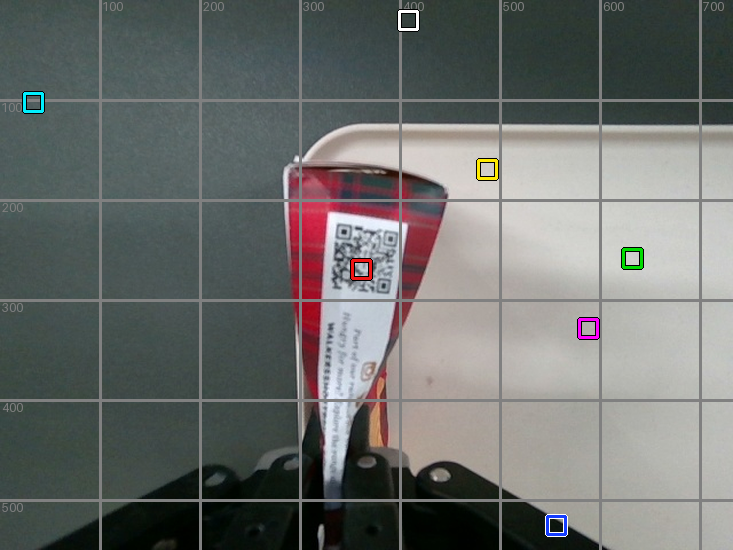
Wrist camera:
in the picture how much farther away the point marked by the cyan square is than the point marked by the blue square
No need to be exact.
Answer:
5 inches.
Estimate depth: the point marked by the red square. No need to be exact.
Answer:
4 inches.
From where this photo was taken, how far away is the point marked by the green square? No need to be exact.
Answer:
9 inches.
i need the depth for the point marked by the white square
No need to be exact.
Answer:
8 inches.
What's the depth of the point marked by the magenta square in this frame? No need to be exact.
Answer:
9 inches.
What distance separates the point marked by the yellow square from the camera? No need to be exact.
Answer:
9 inches.
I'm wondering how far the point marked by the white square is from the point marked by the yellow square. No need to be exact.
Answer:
3 inches.
